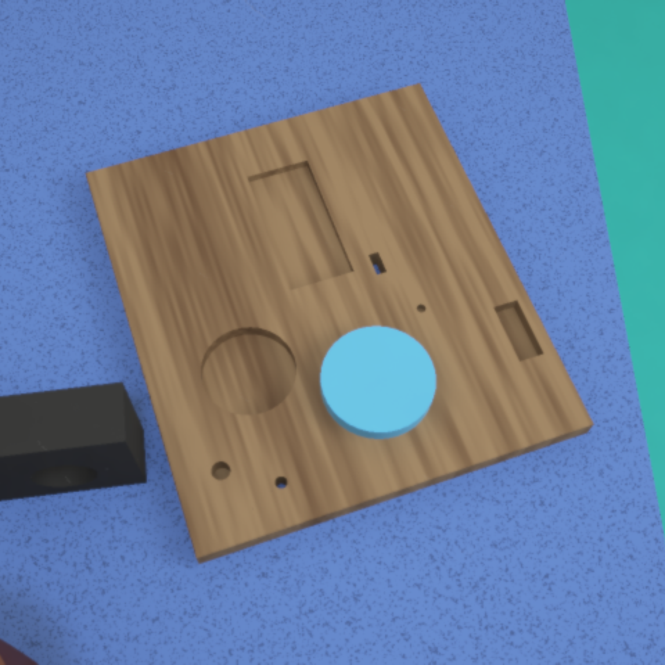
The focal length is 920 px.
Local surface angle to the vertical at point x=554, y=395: 90°
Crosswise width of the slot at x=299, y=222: 3.2 centimeters
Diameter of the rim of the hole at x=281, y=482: 0.5 centimeters
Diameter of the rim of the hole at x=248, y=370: 4.3 centimeters
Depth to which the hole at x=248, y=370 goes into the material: 0.8 centimeters
